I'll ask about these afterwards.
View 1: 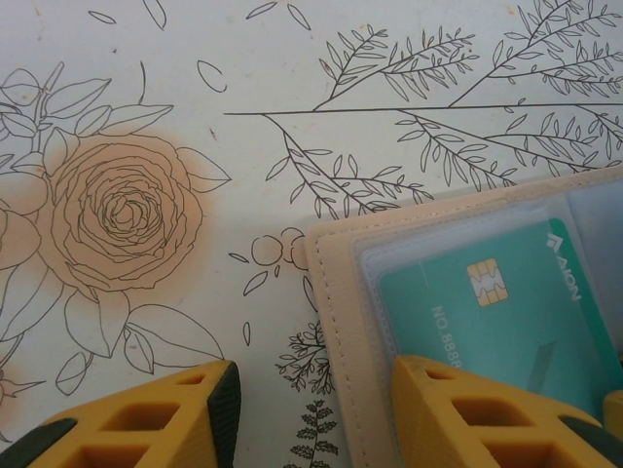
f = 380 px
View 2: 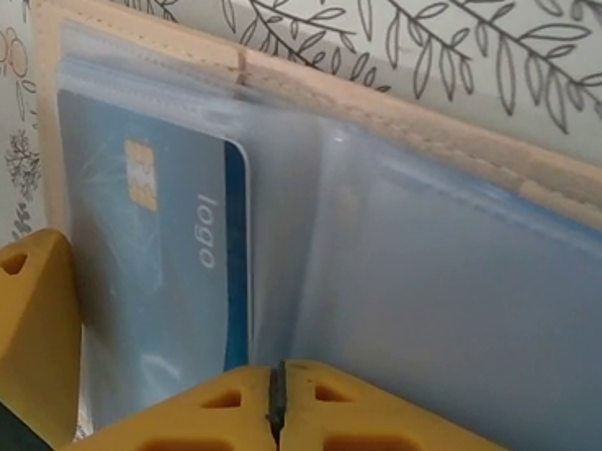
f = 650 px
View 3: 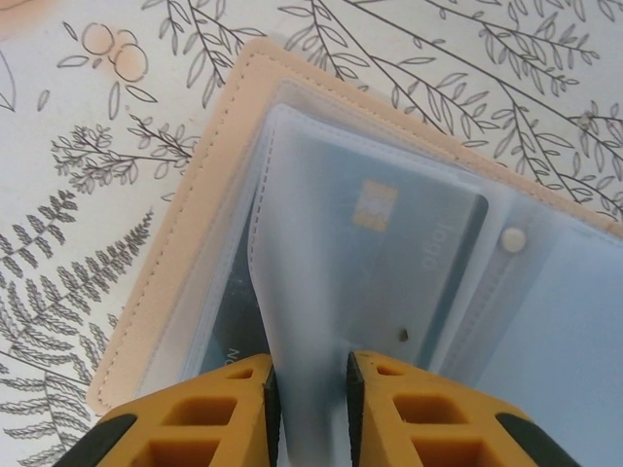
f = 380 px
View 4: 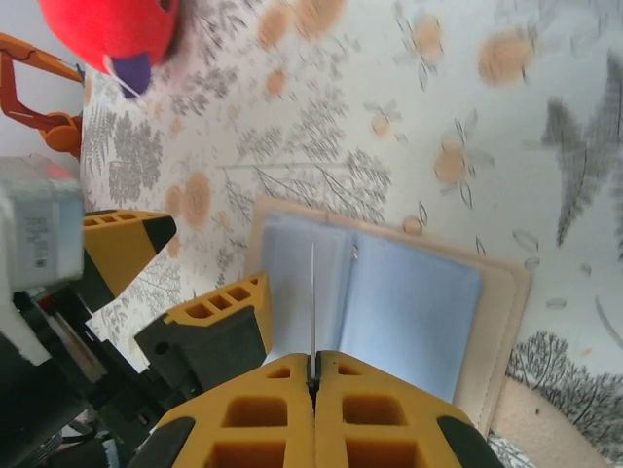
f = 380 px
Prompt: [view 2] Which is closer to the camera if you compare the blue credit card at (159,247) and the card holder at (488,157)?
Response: Looks like the card holder.

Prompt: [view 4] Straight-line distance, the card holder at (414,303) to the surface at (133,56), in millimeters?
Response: The distance is about 281 millimeters.

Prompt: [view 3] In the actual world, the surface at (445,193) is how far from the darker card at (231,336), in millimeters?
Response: I'd say 68 millimeters.

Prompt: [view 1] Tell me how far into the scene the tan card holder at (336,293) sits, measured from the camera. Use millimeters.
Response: Its depth is about 102 millimeters.

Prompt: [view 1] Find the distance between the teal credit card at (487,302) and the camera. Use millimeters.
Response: Close to 100 millimeters.

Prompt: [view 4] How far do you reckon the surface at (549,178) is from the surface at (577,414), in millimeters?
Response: They're about 79 millimeters apart.

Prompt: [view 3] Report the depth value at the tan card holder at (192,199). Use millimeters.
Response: 102 millimeters.

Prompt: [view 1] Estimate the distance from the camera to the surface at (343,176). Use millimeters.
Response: I'd estimate 106 millimeters.

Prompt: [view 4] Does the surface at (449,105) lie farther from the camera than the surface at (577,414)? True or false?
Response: True

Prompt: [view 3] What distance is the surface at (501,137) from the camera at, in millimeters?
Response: Roughly 99 millimeters from the viewpoint.

